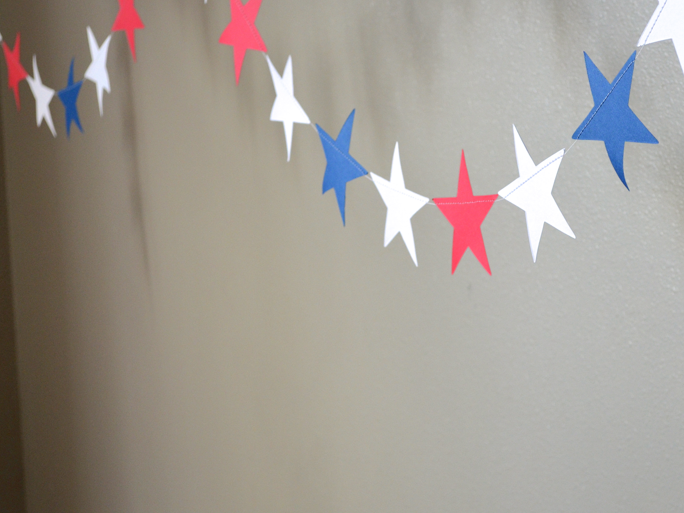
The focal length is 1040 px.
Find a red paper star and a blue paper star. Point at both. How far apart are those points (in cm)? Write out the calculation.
Red paper star: at (467, 219), depth ≈ 59.7 cm
Blue paper star: at (613, 114), depth ≈ 52.4 cm
Gap in the image plane ≈ 8.8 cm
Depth gap = 59.7 − 52.4 = 7.3 cm
Straight-line distance = √(gap in the image plane² + depth gap²) = √(8.8² + 7.3²) = 11.4 cm
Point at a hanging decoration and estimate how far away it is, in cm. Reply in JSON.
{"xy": [339, 162], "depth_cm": 66.1}
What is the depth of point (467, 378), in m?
0.738
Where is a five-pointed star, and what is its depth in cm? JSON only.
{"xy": [679, 9], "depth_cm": 50.1}
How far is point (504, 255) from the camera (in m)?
0.706
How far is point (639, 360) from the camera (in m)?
0.637
